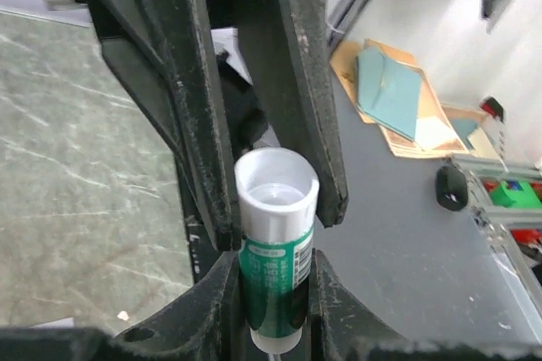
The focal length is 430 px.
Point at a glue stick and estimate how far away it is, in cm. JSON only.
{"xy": [277, 182], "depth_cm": 9.4}
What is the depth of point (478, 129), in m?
1.462
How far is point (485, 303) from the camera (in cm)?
64.1
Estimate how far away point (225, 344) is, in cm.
7.0
